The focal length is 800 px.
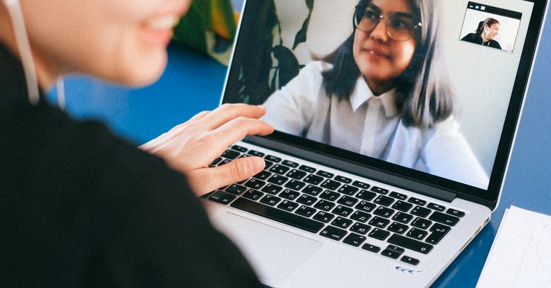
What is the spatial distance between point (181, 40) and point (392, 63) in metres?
0.46

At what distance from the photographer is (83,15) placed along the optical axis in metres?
0.43

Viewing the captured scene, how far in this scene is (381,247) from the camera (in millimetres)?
790

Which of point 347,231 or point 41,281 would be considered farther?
point 347,231

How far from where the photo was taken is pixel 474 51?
0.91 m

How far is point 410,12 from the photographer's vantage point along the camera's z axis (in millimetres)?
937

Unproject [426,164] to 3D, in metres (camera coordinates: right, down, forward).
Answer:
(0.17, 0.02, 0.92)

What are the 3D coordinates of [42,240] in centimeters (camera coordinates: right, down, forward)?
(-11, 5, 37)

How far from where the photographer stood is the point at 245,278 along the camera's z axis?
43cm

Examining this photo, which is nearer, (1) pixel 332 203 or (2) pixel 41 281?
(2) pixel 41 281

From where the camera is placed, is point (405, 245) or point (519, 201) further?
point (519, 201)

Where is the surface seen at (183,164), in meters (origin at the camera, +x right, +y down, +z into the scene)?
(-0.10, 0.02, 0.88)

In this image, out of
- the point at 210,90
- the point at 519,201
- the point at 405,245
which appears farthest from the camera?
the point at 210,90

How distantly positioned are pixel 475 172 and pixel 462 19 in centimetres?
17

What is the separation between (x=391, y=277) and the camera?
75 centimetres

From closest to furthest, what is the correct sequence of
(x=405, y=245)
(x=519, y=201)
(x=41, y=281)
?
1. (x=41, y=281)
2. (x=405, y=245)
3. (x=519, y=201)

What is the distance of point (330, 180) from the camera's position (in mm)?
917

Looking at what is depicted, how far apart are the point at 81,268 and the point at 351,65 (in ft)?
2.09

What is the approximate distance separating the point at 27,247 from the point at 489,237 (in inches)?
23.9

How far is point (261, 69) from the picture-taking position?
1025 mm

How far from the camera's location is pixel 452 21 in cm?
92

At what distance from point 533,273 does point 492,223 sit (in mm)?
135

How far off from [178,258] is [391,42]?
610mm
